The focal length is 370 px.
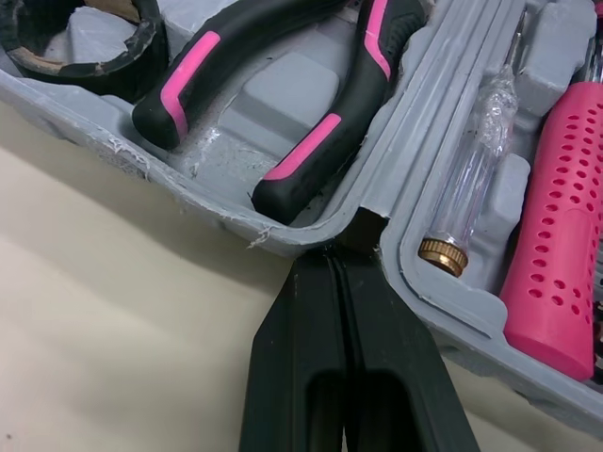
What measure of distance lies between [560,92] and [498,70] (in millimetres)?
22

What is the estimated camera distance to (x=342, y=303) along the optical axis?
0.229 ft

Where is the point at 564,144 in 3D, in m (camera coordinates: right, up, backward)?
(0.083, 0.025, -0.113)

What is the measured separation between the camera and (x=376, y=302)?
2.65 inches

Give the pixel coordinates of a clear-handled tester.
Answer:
(476,180)

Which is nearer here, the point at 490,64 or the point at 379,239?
the point at 379,239

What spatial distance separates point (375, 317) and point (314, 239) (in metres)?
0.024

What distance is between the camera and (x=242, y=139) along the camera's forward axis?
0.106 m

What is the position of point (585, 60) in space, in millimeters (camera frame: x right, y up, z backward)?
(107, 61, -136)

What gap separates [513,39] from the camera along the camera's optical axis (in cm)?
13.4

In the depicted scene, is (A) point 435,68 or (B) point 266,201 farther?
(A) point 435,68

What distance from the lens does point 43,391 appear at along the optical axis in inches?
3.33

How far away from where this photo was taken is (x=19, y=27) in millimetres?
103

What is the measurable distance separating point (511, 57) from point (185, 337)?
141 millimetres

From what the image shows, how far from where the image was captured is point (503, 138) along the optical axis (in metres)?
0.112

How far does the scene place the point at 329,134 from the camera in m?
0.097

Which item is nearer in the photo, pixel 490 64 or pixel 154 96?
pixel 154 96

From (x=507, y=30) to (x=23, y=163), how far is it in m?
0.166
